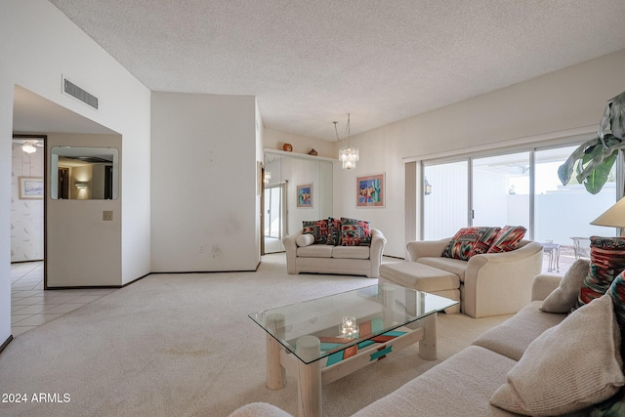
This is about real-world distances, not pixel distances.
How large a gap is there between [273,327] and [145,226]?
11.4 feet

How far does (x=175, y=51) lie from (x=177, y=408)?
3496mm

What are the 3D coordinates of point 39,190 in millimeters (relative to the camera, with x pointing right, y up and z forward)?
(-5304, 342, 5168)

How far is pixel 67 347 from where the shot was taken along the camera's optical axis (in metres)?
2.04

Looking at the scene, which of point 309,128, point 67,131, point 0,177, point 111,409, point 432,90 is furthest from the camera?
point 309,128

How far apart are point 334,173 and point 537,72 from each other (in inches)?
171

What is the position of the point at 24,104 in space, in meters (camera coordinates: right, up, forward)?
(-2.72, 0.99, 2.51)

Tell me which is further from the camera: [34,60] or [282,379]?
[34,60]

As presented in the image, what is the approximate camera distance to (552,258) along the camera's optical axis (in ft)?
12.1

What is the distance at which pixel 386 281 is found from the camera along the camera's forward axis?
3.01 m

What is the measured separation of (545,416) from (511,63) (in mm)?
3916

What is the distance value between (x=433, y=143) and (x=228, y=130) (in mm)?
3635

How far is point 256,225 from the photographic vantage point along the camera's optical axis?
459 cm

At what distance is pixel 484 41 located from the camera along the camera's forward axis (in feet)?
9.31

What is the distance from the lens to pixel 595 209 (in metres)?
3.34

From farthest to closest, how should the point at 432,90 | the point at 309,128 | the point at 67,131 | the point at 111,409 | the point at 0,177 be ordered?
the point at 309,128
the point at 432,90
the point at 67,131
the point at 0,177
the point at 111,409

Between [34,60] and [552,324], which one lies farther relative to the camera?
[34,60]

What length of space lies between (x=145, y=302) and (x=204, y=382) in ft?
6.02

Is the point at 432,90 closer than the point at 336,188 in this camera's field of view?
Yes

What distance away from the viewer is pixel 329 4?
7.73 ft

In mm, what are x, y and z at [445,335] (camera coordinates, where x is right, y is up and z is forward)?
(1118, -1065, 2230)

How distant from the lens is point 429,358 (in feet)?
6.03

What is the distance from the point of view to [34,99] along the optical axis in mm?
2404
